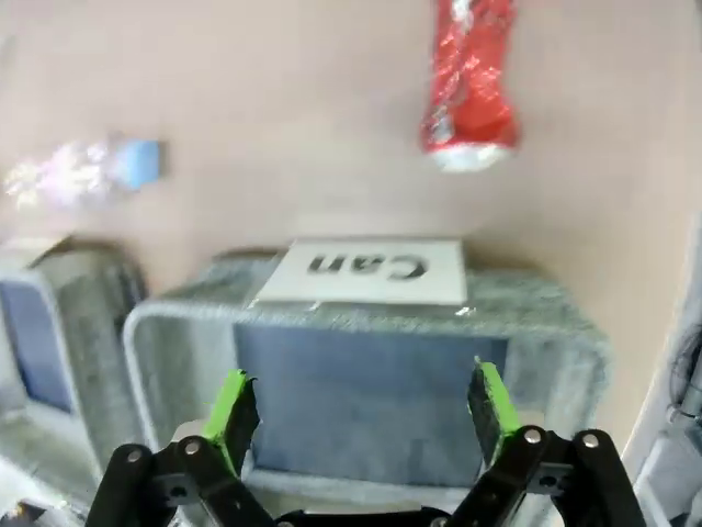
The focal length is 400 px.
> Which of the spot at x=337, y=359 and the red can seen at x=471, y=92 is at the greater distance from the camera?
spot at x=337, y=359
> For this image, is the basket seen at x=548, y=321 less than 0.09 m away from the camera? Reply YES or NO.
NO
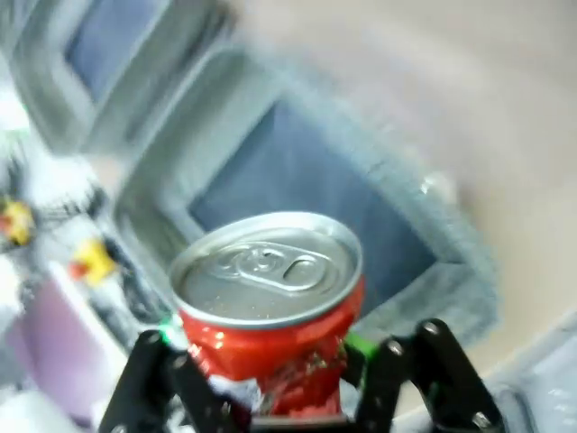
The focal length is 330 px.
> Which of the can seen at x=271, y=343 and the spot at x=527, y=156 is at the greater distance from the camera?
spot at x=527, y=156
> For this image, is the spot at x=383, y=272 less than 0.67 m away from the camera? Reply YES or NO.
YES
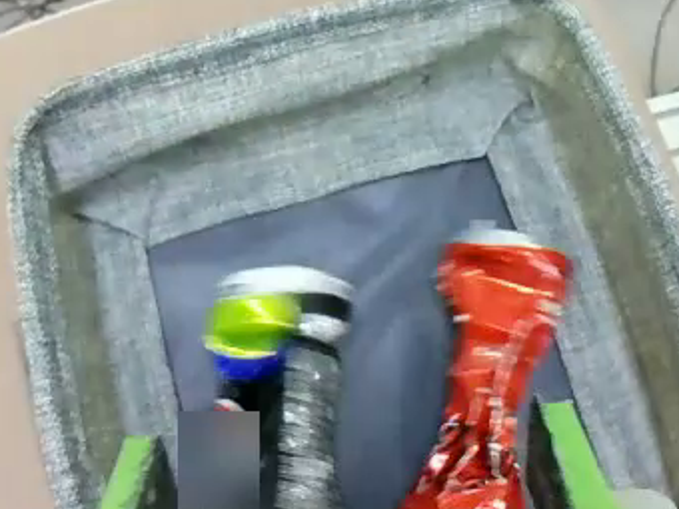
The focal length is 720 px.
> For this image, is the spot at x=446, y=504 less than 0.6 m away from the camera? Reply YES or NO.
YES
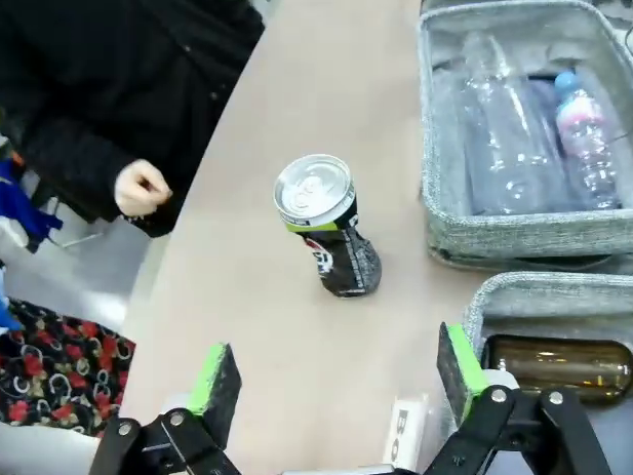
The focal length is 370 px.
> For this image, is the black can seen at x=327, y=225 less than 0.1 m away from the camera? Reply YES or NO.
NO
